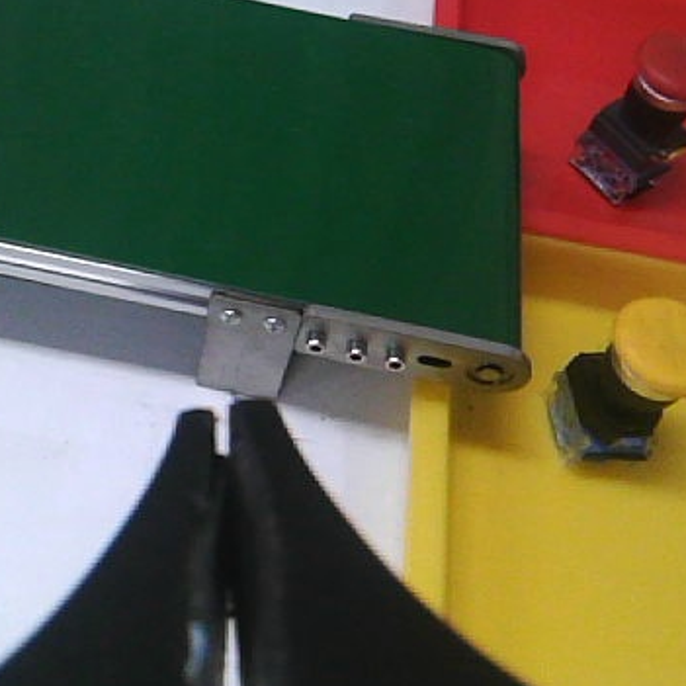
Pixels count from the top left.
[request] up or down, end-effector frame, gripper line to the yellow tray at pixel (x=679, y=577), how far
[reply] That's 17.9 centimetres down, gripper frame.
[request] What's the remaining forward stroke to the yellow tray?
[reply] Close to 19.2 centimetres.
[request] I need to center on the red button at pixel (x=679, y=65). Shift left or right?
[reply] Right, I think.
